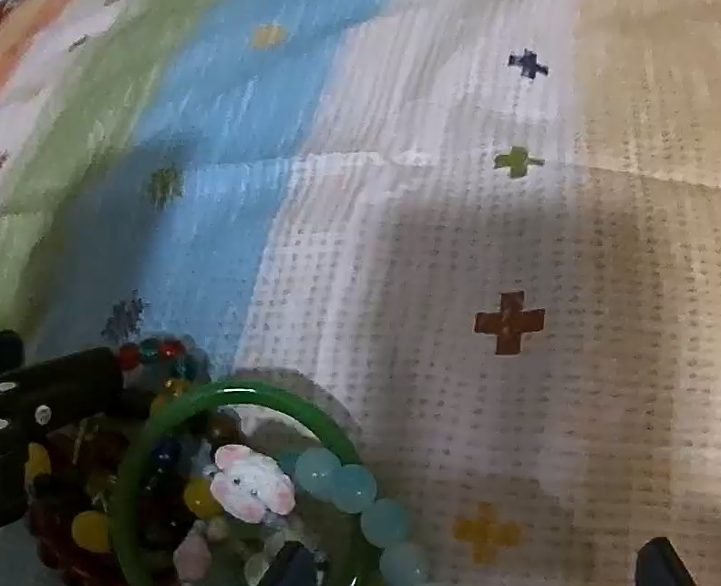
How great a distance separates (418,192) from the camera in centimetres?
18.5

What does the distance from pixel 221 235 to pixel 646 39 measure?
0.635 ft

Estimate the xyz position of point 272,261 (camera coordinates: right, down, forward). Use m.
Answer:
(-0.030, -0.011, 0.188)

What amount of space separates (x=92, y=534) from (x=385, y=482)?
90 millimetres

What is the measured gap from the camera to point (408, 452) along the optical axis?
141 millimetres

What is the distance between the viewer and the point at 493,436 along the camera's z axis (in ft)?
0.450

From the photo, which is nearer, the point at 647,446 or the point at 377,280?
the point at 647,446

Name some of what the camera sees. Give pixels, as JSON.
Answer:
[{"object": "green bangle", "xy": [240, 395]}]

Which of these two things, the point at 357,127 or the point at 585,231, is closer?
the point at 585,231

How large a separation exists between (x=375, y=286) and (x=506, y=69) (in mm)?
108

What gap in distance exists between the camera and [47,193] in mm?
263

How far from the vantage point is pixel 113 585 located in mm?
145

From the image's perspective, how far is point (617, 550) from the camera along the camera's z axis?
11.3cm

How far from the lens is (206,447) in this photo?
0.159 meters

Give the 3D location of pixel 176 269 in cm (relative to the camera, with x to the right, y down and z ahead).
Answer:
(-6.8, -1.1, 20.1)

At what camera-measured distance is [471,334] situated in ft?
0.504

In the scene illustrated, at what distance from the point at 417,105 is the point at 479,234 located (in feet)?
0.225

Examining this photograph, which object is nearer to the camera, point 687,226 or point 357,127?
point 687,226
